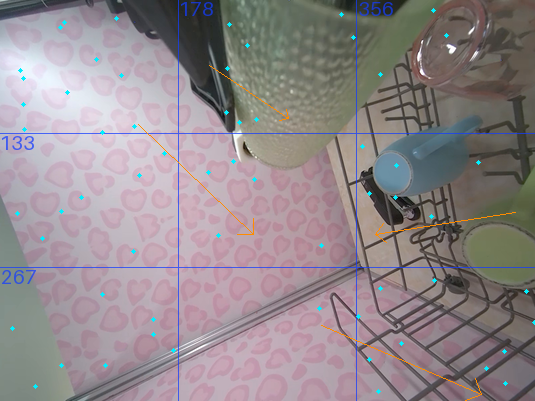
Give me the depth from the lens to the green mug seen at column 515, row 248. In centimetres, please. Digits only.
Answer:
19.2
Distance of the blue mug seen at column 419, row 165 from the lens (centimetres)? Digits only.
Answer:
27.0
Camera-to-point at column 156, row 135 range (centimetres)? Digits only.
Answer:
69.9
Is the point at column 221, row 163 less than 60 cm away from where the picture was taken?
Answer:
No.
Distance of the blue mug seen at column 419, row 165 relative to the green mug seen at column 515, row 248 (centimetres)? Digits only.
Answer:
11.6
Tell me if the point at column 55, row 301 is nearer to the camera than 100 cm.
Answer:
Yes.
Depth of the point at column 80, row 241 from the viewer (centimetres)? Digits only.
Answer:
65.9
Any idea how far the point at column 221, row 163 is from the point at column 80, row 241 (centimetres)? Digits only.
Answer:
46.6
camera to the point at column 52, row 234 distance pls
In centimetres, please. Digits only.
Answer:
64.7
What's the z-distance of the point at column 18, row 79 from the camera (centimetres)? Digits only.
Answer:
63.5
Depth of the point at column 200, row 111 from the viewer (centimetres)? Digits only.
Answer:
72.5
